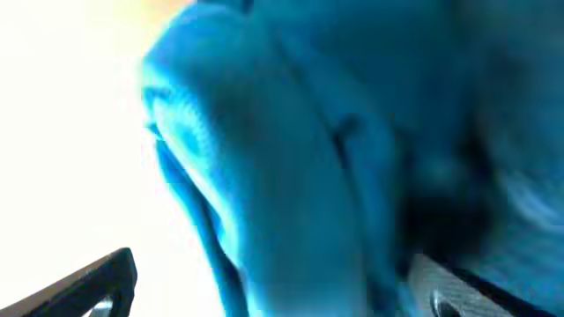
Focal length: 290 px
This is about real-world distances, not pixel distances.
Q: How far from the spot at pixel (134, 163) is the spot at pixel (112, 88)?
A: I'd say 4.4 inches.
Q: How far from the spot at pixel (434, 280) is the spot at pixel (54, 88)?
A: I'd say 14.1 inches.
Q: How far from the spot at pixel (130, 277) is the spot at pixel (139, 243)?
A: I'd say 17.8 inches.
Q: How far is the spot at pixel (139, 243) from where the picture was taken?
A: Its depth is about 19.1 inches.
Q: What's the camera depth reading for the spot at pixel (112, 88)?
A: About 12.4 inches from the camera.
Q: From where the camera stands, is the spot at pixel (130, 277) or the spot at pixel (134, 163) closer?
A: Going with the spot at pixel (130, 277).
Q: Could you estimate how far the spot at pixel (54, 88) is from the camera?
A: The depth is 11.3 inches.
